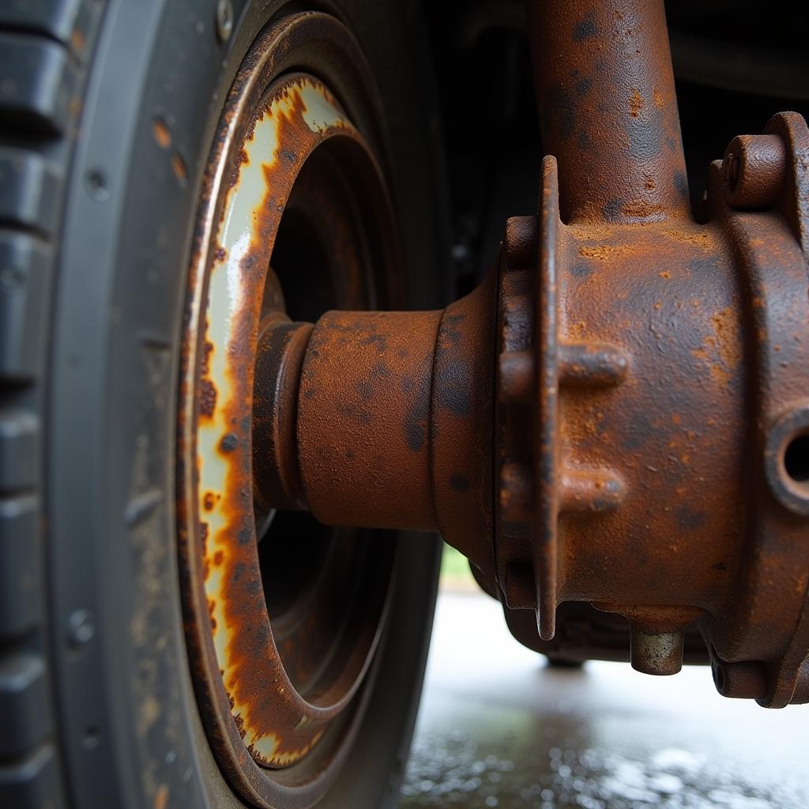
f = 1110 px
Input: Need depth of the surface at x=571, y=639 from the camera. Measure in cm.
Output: about 72.5 centimeters
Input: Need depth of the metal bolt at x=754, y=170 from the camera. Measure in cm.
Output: about 49.7 centimeters
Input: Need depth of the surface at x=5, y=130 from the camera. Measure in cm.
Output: about 38.3 centimeters
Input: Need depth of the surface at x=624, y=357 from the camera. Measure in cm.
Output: about 46.0 centimeters
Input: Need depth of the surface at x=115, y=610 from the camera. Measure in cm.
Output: about 39.4 centimeters
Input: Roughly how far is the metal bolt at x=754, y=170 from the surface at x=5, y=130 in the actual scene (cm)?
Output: about 31.7 centimeters
